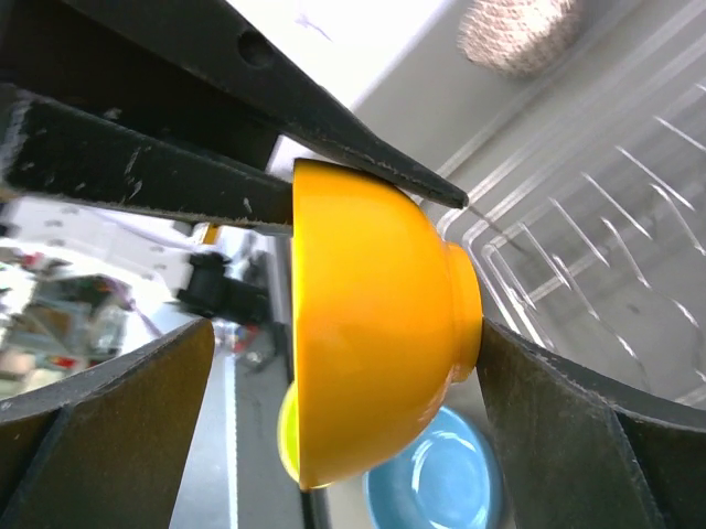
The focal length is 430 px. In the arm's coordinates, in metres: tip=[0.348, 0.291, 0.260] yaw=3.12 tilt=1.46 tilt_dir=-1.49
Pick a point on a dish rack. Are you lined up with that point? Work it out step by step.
Dish rack: pixel (587, 250)
Where the gripper would land if lowered vertically: (342, 326)
Gap right in the picture: about 0.041 m
Gap up in the picture: about 0.130 m
Picture right, in the arm's axes = (cos(yaw), sin(yaw)) = (cos(3.12), sin(3.12)) = (-1.000, 0.022)
Picture up, in the arm's axes = (-sin(yaw), cos(yaw)) = (-0.022, -1.000)
Move = gap right * picture right + gap up * picture up = 0.041 * (-1.000, 0.022) + 0.130 * (-0.022, -1.000) = (-0.044, -0.129) m
Goal = tip + move = (0.348, 0.291) + (-0.044, -0.129) = (0.304, 0.162) m
Distance to move = sqrt((-0.044)^2 + (-0.129)^2) = 0.136 m
Lined up (within 0.02 m)? 0.136 >= 0.02, so no
